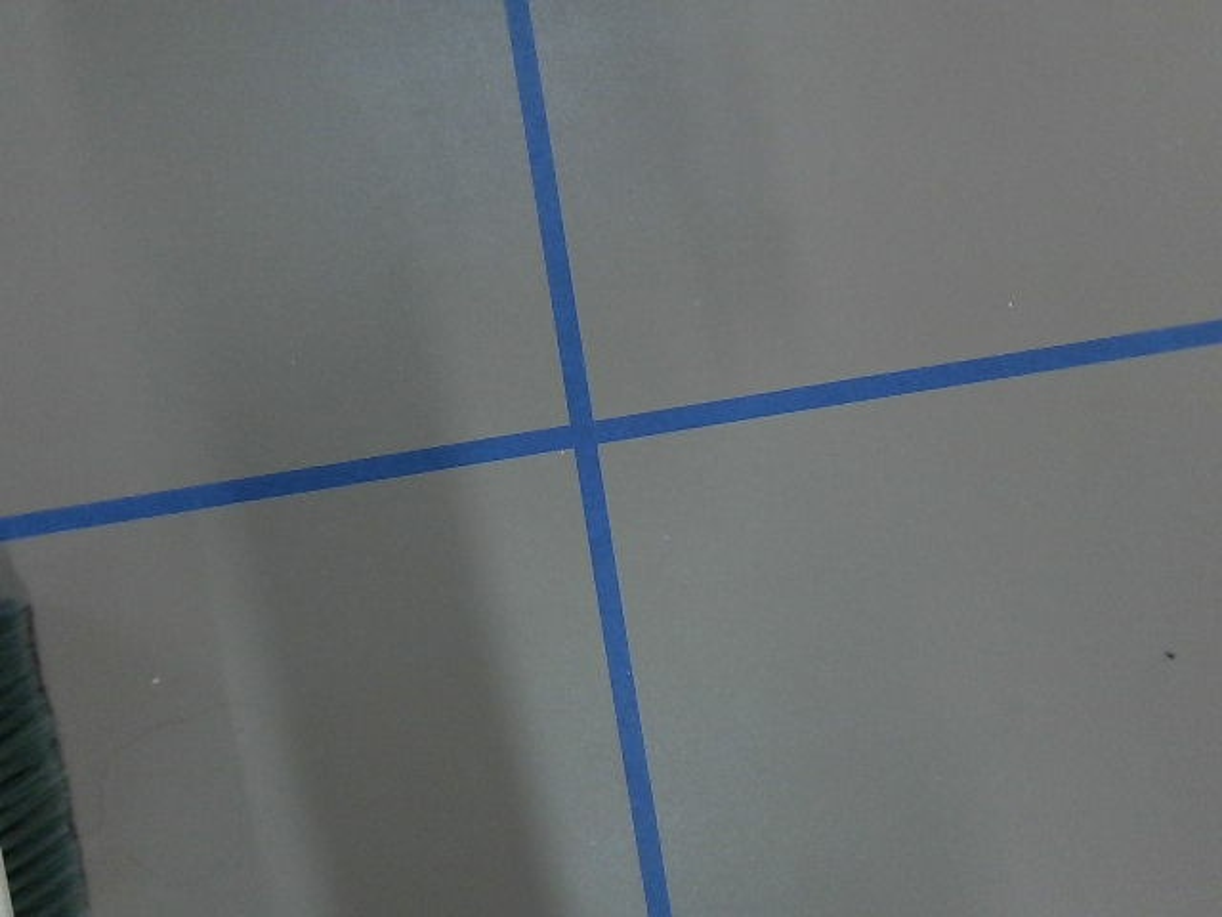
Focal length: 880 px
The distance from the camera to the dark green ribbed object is 14.4 in.
